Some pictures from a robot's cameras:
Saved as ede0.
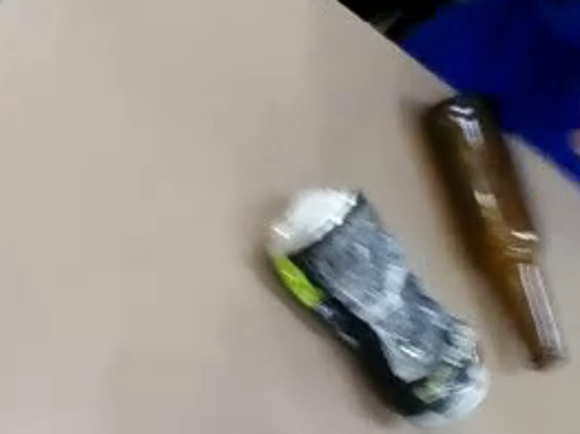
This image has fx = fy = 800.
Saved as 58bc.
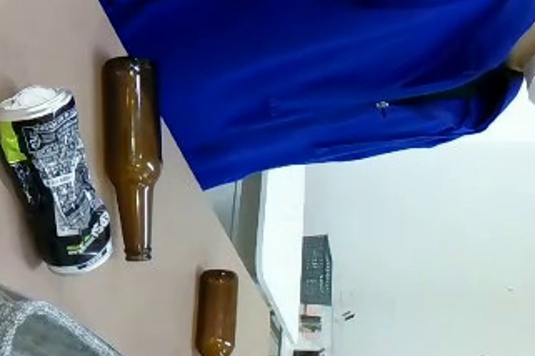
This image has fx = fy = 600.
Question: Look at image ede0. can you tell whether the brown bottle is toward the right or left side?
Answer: right

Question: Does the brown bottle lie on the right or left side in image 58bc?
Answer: left

